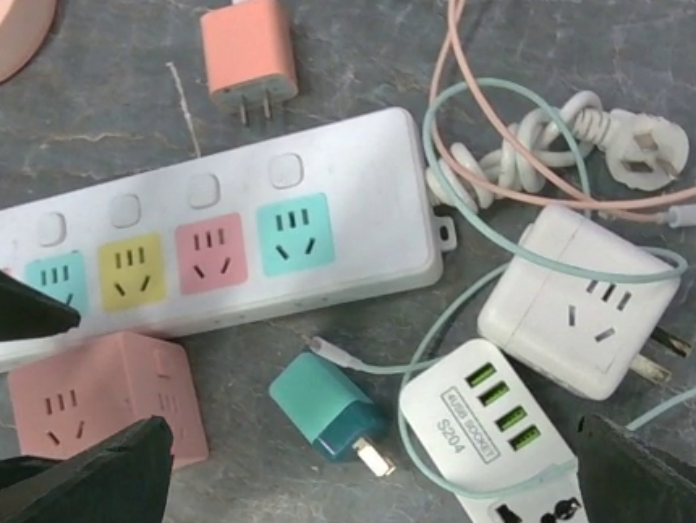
Does nudging the teal charger at [332, 407] on its left side, as the camera sees it, move it closer or farther, relative to the white cube adapter? Answer in JSON.
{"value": "closer"}
If the gripper shifted slightly left, as seen from its camera, would its distance to the white USB strip become smaller or larger? Answer in JSON.
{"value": "larger"}
Excluding the object nearer the left edge of the view, which one remains, the white cube adapter or the orange charger at [248, 51]? Answer in JSON.
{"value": "the white cube adapter"}
Between the claim that the white USB strip is further left than the orange charger at [248, 51] and the claim that the orange charger at [248, 51] is further left than the white USB strip, which is mistaken, the second claim or the first claim? Answer in JSON.
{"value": "the first claim"}
